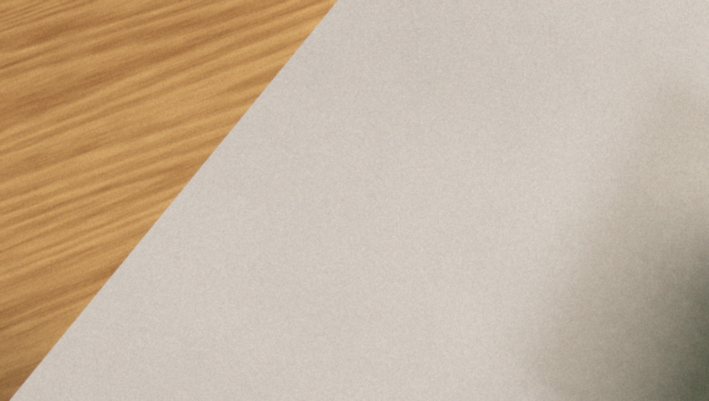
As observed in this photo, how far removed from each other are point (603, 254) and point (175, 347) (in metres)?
0.083

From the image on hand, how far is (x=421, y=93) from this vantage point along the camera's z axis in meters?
0.490

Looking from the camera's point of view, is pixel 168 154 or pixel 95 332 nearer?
pixel 95 332

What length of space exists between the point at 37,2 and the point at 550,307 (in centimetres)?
69.5

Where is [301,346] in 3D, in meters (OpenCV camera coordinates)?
(-0.009, 0.025, 0.457)

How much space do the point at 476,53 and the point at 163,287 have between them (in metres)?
0.081

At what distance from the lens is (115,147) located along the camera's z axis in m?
1.111

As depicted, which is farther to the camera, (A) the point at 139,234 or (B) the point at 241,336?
(A) the point at 139,234

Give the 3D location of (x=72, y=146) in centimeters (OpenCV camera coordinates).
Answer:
(-11.8, -2.3, 110.6)

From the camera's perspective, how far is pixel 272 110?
0.480 meters

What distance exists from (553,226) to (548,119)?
0.076 feet

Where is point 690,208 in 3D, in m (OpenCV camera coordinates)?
(0.062, 0.001, 0.491)

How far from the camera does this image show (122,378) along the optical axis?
446 mm

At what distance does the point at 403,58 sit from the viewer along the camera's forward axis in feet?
1.618

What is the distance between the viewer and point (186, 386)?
1.470ft

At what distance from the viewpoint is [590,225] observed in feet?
1.588

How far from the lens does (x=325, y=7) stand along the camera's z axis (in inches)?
46.20

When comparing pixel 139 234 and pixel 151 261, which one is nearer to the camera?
pixel 151 261

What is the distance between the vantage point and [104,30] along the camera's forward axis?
3.738ft

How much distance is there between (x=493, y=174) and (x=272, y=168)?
0.137ft

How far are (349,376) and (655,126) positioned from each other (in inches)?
3.32
